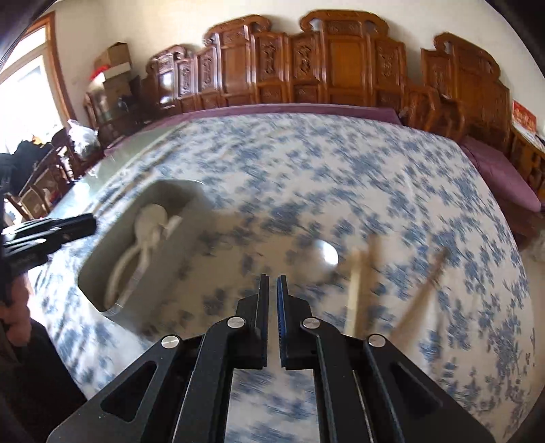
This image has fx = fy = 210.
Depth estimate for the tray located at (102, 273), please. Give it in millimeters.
222
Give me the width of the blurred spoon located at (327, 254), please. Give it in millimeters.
47
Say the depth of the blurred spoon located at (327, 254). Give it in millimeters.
229
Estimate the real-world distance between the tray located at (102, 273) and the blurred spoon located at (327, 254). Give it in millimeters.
304
